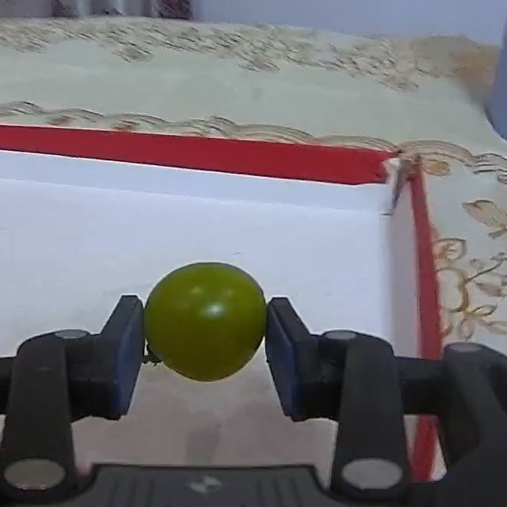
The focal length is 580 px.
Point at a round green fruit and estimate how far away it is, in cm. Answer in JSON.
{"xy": [206, 325], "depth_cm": 13.0}
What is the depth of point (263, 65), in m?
0.492
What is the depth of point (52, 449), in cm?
6.2
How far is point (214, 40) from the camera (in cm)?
55.0
